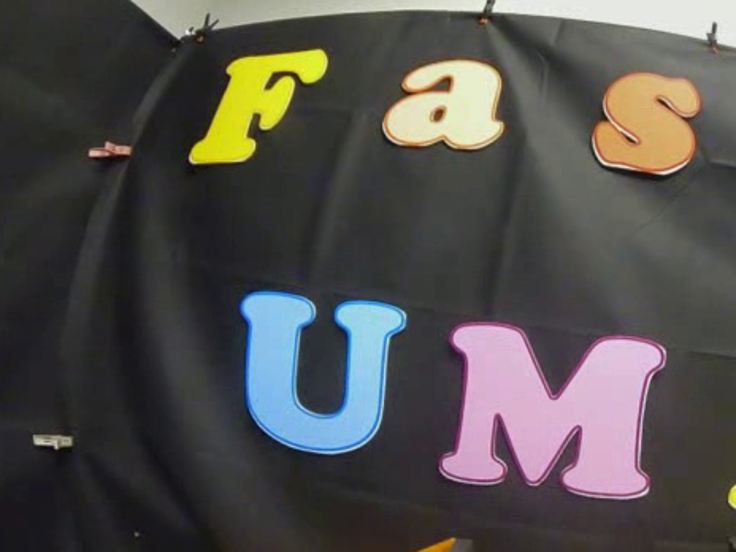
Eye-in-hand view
- Which of pixel 575,195 or pixel 194,397 is the shorter distance from the camera?
- Comparing pixel 575,195 and pixel 194,397, the smaller distance from the camera belongs to pixel 575,195.
- Which of pixel 321,495 or pixel 646,478 is the shorter distance from the camera?
- Comparing pixel 321,495 and pixel 646,478, the smaller distance from the camera belongs to pixel 646,478.
- Which of pixel 608,229 or pixel 303,181 is the shorter distance from the camera?
- Comparing pixel 608,229 and pixel 303,181, the smaller distance from the camera belongs to pixel 608,229.
